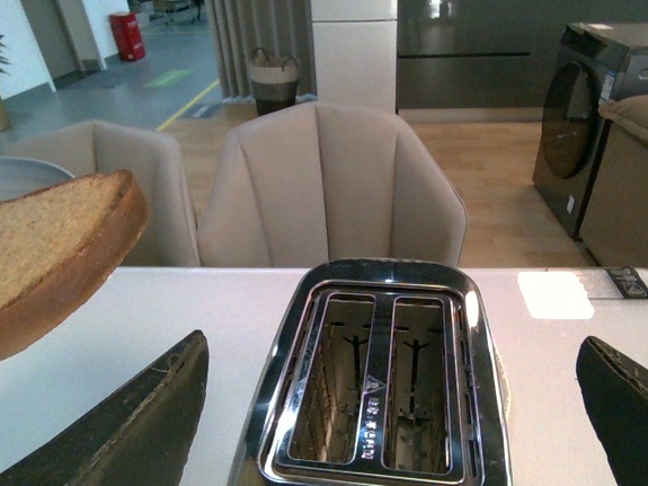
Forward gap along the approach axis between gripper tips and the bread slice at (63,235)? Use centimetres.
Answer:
7.2 cm
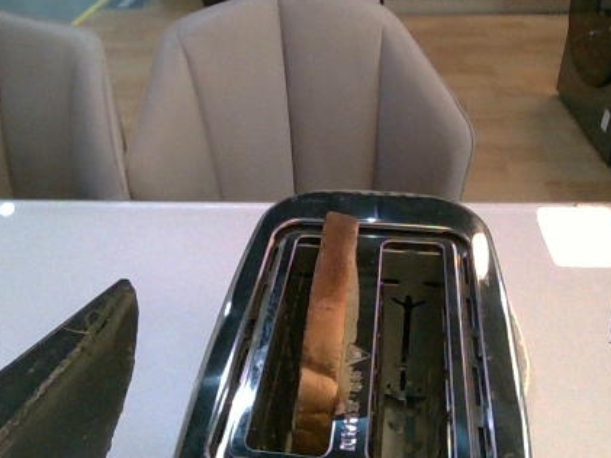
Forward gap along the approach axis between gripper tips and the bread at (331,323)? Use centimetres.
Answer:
11.1 cm
